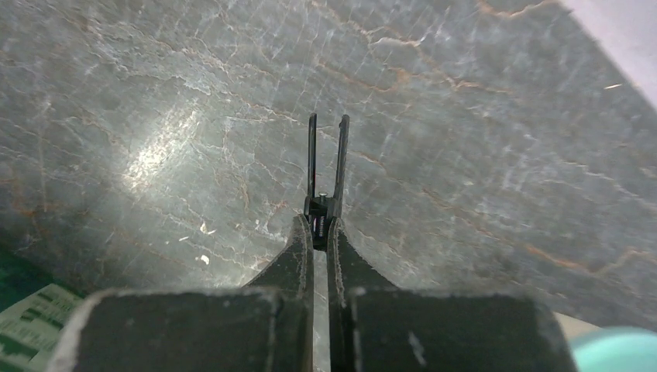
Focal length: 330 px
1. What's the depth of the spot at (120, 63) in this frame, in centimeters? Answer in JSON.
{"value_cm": 24.5}
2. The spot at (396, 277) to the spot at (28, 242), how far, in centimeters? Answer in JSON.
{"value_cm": 29.1}
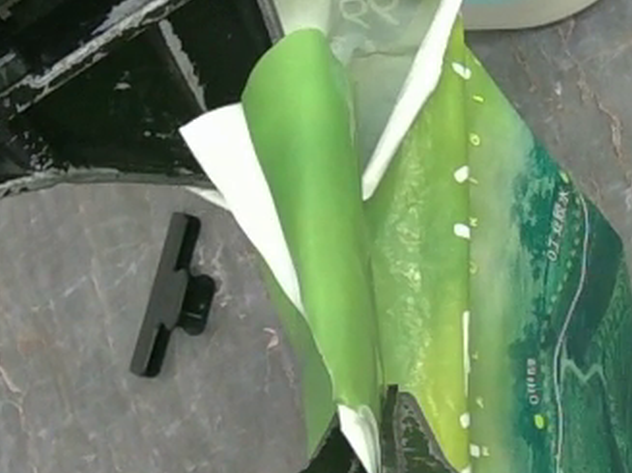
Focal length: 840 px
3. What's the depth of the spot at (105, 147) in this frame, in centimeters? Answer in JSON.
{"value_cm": 19.9}
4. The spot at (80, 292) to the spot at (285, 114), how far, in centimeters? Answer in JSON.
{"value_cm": 44.0}
